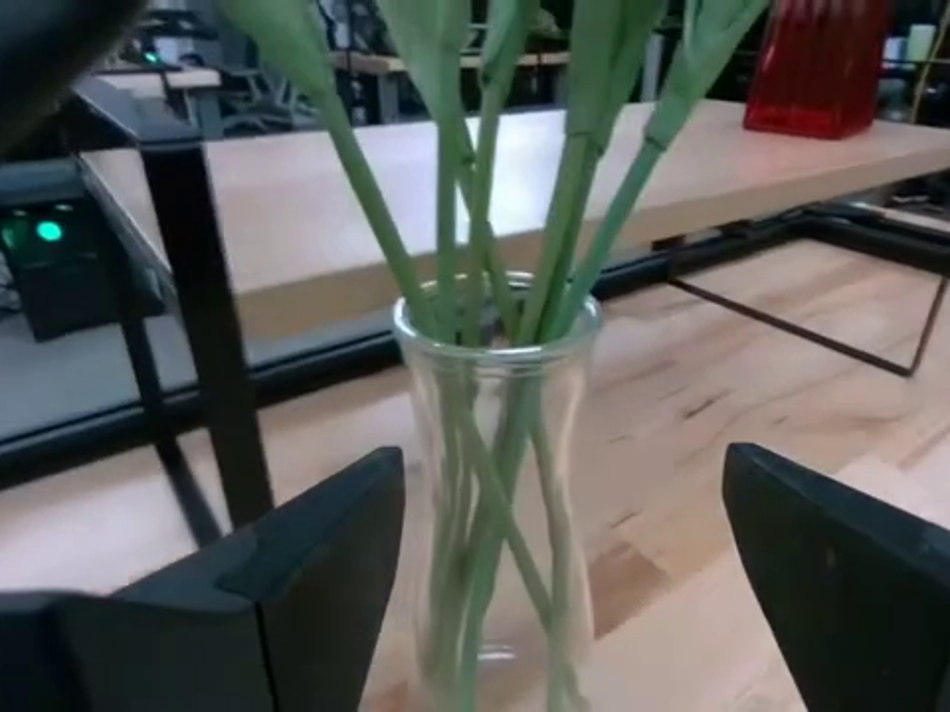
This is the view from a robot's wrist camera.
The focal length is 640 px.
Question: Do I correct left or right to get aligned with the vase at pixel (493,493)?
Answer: Left.

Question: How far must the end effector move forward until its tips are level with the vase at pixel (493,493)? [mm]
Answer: About 30 mm.

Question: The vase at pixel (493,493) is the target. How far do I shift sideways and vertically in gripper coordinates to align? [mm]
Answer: Left: 14 mm, then down: 22 mm.

